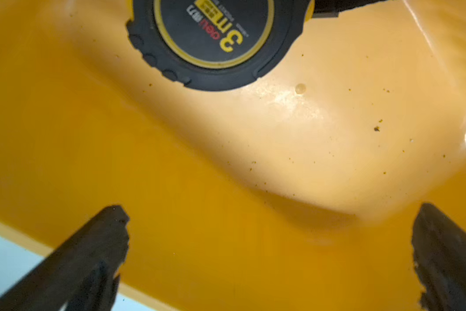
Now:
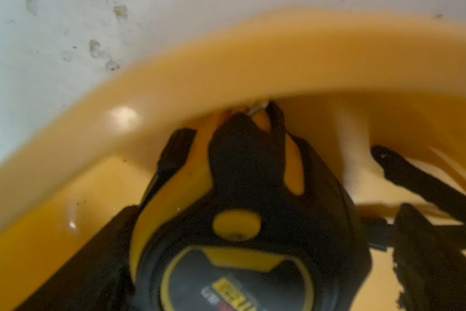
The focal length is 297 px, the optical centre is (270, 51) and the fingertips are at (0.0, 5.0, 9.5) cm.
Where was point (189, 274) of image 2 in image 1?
out of view
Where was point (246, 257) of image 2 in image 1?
out of view
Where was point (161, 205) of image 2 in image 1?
out of view
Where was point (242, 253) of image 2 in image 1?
out of view
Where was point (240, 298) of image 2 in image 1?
[218, 14]
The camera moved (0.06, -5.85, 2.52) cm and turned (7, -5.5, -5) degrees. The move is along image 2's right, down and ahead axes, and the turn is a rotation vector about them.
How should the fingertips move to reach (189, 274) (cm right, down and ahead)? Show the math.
Same point in image 1: out of view, so can't triangulate
Depth ≈ 8.0 cm
Right of the camera ≈ -2.2 cm
Down from the camera ≈ 5.6 cm
Offset = (right, down, depth) - fingertips = (-2.2, 5.6, 8.0) - (0.0, 5.0, 9.5) = (-2.2, 0.6, -1.5) cm
Between the fingers? maybe
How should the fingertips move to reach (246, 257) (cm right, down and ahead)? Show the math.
Same point in image 1: out of view, so can't triangulate
Depth ≈ 7.8 cm
Right of the camera ≈ -0.6 cm
Down from the camera ≈ 5.1 cm
Offset = (right, down, depth) - fingertips = (-0.6, 5.1, 7.8) - (0.0, 5.0, 9.5) = (-0.6, 0.1, -1.7) cm
Between the fingers? yes
